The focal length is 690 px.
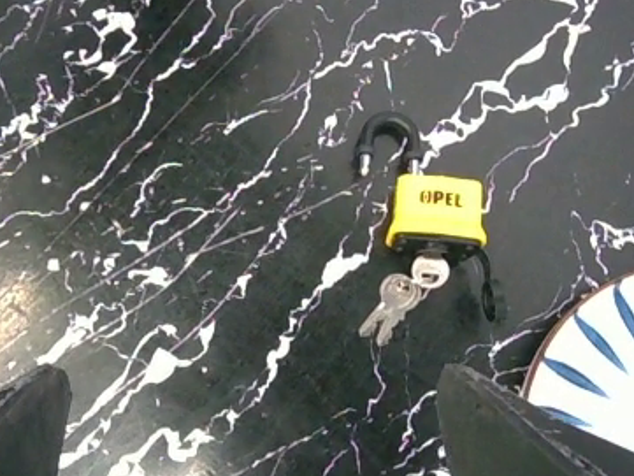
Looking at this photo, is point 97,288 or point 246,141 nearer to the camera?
point 97,288

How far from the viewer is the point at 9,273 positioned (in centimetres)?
35.8

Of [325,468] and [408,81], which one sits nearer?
[325,468]

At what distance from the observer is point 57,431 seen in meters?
0.14

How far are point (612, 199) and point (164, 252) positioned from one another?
0.25 metres

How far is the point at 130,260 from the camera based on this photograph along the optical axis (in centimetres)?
36.7

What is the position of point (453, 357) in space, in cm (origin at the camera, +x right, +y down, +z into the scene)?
(7.3, 6.5, 37.3)

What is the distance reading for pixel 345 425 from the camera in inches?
14.08

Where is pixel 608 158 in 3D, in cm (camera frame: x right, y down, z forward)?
(16.7, -4.5, 41.2)

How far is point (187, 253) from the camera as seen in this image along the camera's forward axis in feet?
1.22

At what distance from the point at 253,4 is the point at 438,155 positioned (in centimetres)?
14.0

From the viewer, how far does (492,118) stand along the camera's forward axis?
0.41 metres

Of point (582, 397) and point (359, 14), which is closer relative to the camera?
point (582, 397)

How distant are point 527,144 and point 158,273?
0.22 m

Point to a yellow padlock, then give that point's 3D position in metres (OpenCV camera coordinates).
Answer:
(434,213), at (0.060, -0.012, 0.362)

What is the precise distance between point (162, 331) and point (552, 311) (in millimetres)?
212

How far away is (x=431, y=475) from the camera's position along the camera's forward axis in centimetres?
35.6

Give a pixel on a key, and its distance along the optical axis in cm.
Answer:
(404, 297), 37.6 cm

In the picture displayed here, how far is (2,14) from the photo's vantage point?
39.4cm
